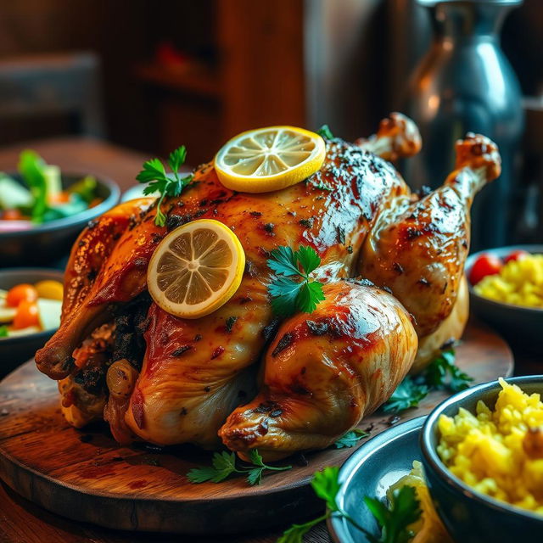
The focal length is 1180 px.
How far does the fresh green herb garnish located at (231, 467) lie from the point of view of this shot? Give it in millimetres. 610 millimetres.
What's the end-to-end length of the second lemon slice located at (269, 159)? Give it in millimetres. 64 millimetres.
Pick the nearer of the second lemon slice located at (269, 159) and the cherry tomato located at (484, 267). The second lemon slice.
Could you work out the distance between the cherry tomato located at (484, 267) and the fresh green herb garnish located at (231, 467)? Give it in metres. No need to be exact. 0.30 metres.
